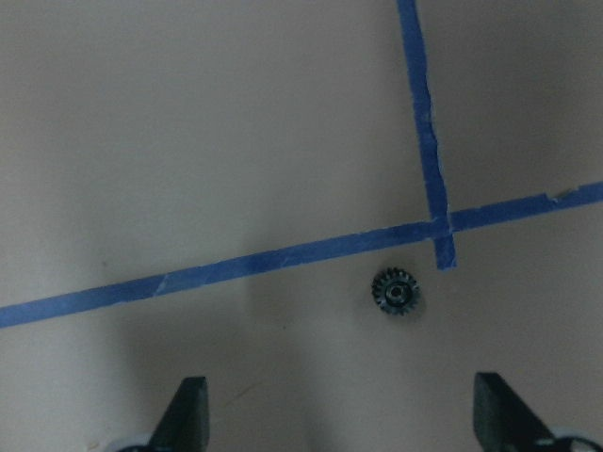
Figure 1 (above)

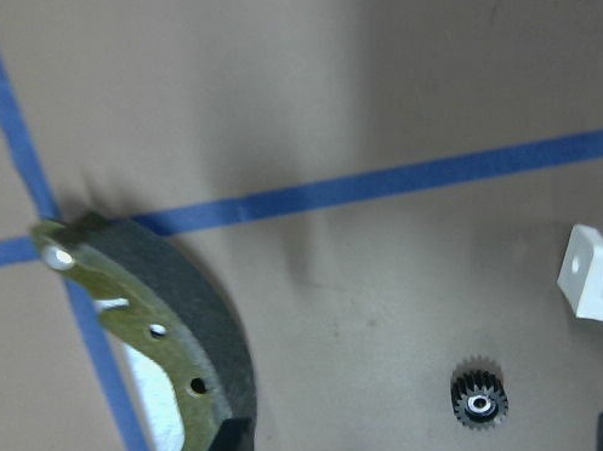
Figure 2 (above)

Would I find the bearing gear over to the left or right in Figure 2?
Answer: right
